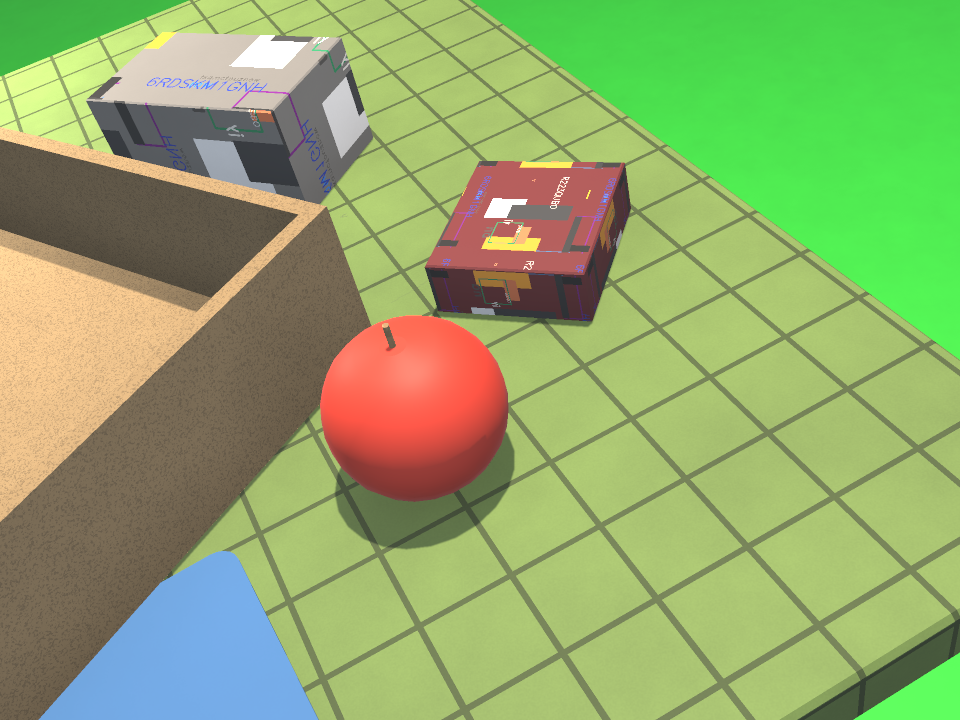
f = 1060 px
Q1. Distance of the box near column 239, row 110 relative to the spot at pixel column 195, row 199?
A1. approx. 84 millimetres

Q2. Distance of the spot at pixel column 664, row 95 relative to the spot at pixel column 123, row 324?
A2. approx. 1415 millimetres

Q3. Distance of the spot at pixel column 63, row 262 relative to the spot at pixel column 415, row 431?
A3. approx. 298 millimetres

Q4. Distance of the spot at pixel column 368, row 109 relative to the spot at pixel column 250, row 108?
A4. approx. 118 millimetres

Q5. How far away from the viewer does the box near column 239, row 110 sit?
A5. approx. 529 millimetres

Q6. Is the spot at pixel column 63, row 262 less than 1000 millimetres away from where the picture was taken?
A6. yes

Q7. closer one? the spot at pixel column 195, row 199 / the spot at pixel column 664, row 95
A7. the spot at pixel column 195, row 199

